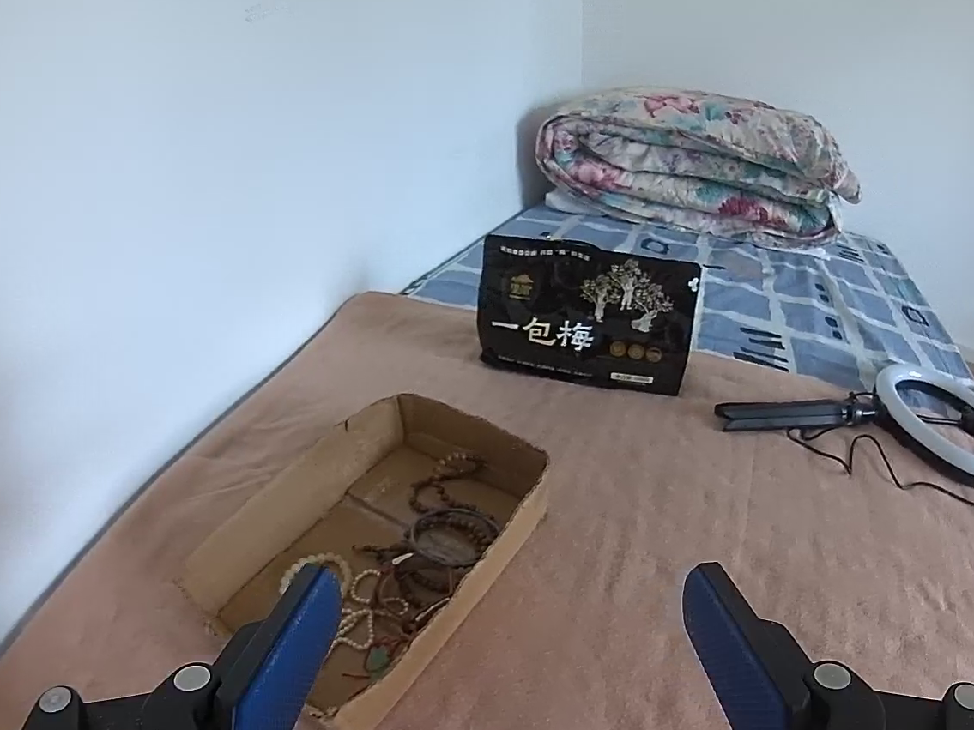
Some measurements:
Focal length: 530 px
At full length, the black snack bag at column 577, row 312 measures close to 23.4cm.
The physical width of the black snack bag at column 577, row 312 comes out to 15.1cm.
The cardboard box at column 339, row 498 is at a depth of 44.0cm.
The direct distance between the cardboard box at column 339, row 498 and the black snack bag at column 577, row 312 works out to 31.0cm.
